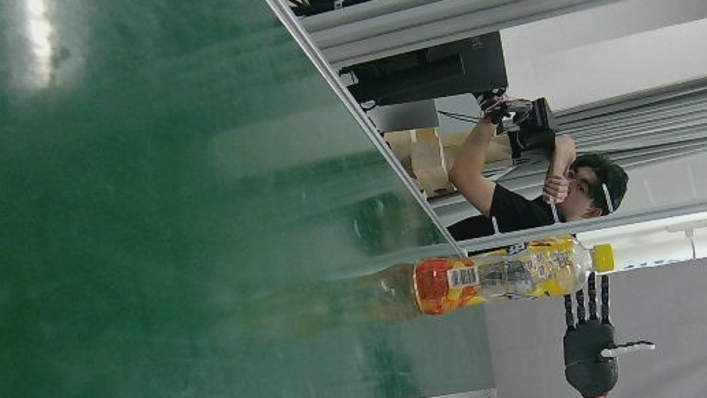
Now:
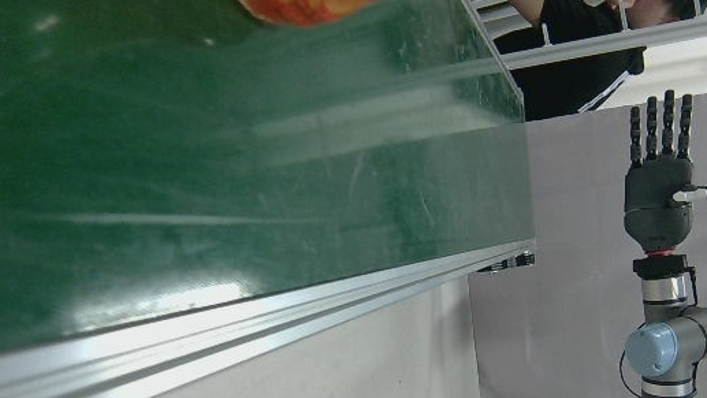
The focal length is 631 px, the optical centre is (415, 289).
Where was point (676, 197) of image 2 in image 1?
[603, 353]
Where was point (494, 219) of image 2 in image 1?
[463, 372]
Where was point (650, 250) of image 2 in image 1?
[587, 396]
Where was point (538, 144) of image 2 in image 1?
[493, 313]
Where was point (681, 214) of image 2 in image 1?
[608, 366]
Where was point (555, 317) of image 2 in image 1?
out of view
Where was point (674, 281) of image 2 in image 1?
out of view
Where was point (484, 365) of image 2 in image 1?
out of view
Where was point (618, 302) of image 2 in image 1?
out of view
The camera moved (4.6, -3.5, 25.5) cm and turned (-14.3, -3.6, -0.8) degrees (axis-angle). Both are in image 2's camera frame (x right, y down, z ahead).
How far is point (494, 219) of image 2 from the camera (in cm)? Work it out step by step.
Match in image 1: (463, 372)
Lens distortion: small
With the camera's turn undone = (463, 372) rotated by (14.3, 3.6, 0.8) degrees = (503, 215)
Parallax in x = 503 - 494 = 9 px, too small to triangulate
Depth ≈ 74.1 cm
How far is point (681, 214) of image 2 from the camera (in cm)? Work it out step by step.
Match in image 1: (608, 366)
Lens distortion: small
With the camera's turn undone = (608, 366) rotated by (14.3, 3.6, 0.8) degrees = (652, 211)
Parallax in x = 652 - 681 = -29 px
Pixels from centre = 652 - 415 = 237 px
Depth = (focal length × move right - pixels from centre × move ahead) / parallax = (631 × 4.6 - 237 × 25.5) / (-29) = (2902.6 - 6043.5) / (-29) = -3140.9 / (-29) = 108.3 cm
